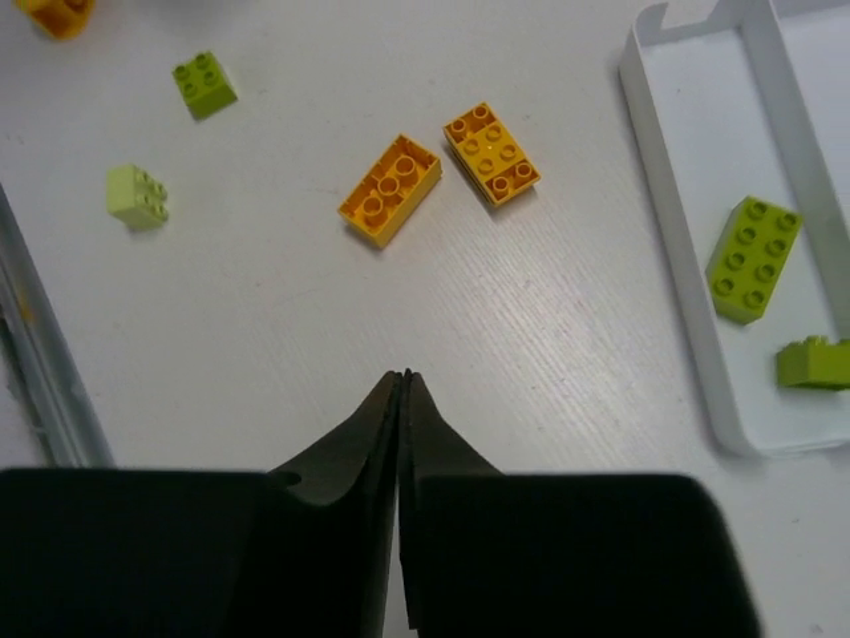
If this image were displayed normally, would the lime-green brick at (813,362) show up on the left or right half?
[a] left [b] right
b

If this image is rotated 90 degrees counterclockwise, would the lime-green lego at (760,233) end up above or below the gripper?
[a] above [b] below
a

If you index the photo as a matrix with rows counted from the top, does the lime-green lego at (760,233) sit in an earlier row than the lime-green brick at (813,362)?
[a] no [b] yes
b

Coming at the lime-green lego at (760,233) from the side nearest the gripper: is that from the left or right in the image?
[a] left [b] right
a

